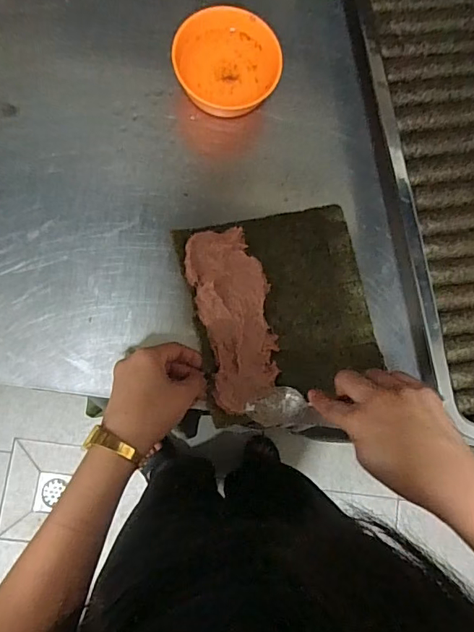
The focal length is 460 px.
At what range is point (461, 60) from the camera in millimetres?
515

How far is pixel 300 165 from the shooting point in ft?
1.661

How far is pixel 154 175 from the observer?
1.571ft

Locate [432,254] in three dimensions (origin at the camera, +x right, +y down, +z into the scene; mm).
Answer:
(196, -61, 470)

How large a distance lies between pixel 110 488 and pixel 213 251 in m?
0.242

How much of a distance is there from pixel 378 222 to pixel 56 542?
0.423m

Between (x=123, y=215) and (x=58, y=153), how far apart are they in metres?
0.091

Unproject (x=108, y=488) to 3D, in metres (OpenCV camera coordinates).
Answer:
(-0.092, 0.124, 0.321)

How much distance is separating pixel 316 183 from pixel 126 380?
29.6cm

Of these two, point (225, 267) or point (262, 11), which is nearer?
point (225, 267)

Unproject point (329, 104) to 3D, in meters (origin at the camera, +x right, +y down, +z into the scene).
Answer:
(0.101, -0.233, 0.522)

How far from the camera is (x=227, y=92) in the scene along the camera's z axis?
487 mm

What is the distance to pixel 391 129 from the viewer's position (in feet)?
1.509

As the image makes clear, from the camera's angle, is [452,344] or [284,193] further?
[284,193]

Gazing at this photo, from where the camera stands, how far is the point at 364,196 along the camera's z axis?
508mm

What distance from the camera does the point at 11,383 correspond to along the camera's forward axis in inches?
16.75

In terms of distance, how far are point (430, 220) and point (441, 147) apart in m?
0.083

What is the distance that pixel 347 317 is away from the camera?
1.558ft

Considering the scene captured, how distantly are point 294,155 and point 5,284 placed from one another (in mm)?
326

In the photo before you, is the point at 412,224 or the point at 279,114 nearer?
the point at 412,224

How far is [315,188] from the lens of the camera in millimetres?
504
